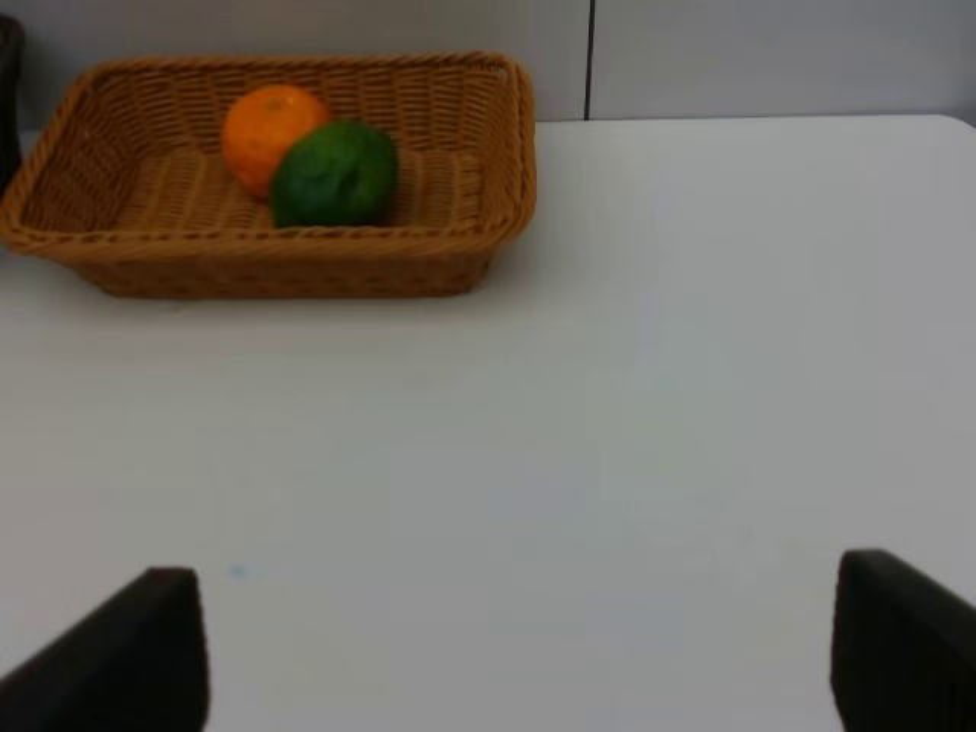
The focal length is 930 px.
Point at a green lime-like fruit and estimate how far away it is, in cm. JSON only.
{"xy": [333, 179], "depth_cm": 52.2}
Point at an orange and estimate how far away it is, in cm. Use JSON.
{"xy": [269, 118], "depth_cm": 57.5}
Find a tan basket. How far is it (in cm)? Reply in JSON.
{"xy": [127, 197], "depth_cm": 62.1}
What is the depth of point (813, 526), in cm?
43.7
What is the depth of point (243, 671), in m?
0.396
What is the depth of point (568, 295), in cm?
55.2
